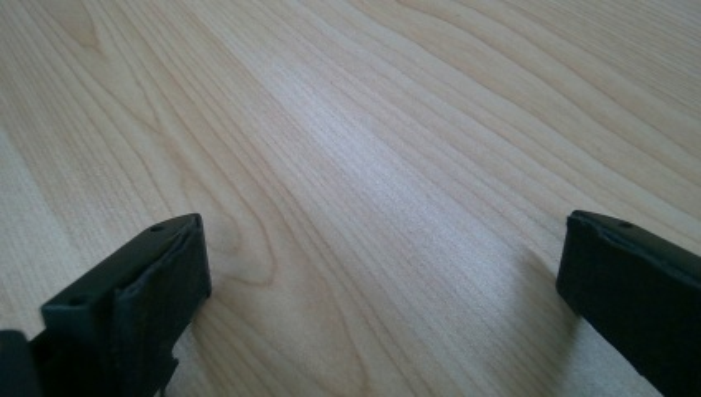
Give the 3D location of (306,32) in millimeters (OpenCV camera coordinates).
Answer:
(-17, -65, 141)

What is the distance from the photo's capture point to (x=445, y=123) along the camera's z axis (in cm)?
12.0

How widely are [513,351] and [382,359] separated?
0.106 ft

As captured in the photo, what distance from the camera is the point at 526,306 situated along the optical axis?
9.3 centimetres

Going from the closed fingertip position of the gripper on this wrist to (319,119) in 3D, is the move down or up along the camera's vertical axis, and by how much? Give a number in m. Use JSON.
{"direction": "up", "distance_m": 0.033}

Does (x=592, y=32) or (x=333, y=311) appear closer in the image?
(x=333, y=311)

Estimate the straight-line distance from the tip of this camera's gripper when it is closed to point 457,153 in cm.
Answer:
3.3

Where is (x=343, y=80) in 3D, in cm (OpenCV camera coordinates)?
(-0.2, -4.2, 12.9)

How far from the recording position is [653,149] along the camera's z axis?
0.116 meters

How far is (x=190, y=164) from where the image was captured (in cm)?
11.3

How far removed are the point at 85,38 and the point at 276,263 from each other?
0.122m

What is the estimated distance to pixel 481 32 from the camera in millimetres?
141

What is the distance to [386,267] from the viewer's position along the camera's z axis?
9.8 cm

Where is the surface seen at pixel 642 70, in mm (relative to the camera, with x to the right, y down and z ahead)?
(108, -47, 132)

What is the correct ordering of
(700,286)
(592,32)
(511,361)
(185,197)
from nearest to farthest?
(700,286)
(511,361)
(185,197)
(592,32)

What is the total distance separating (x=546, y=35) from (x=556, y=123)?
0.044 metres

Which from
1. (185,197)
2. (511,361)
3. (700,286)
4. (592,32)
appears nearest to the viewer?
(700,286)

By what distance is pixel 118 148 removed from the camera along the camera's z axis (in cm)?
11.6

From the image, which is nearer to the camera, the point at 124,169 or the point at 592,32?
the point at 124,169

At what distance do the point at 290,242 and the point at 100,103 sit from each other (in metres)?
0.087

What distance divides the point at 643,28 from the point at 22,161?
229 millimetres

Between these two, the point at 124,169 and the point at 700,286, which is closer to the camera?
the point at 700,286

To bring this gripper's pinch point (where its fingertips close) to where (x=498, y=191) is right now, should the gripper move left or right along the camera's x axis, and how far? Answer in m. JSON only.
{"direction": "right", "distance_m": 0.036}

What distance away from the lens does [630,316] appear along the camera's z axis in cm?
6.7

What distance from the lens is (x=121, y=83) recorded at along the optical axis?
5.05 inches

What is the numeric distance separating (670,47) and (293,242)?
159 millimetres

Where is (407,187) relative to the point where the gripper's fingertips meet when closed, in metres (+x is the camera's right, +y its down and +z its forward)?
(0.009, -0.010, -0.003)
